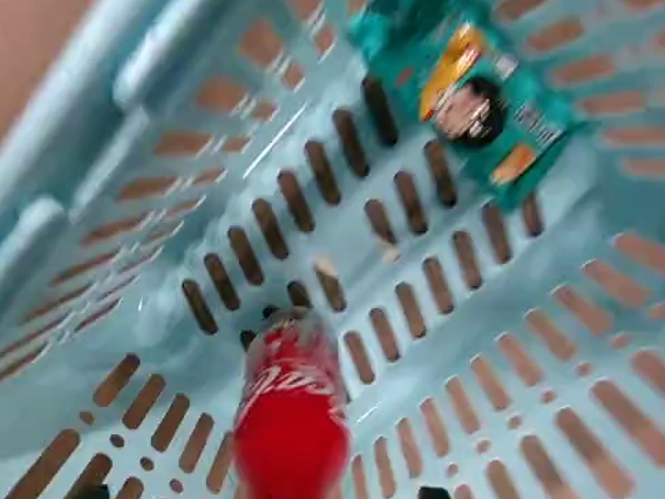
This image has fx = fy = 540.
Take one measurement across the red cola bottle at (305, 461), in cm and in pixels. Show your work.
Real span ~ 4.2 cm
Edge pixels: (235, 461), (345, 461)
Apparent span = 345 - 235 = 110 px
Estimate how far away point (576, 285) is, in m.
0.274
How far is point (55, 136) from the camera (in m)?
0.125
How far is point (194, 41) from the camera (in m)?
0.125
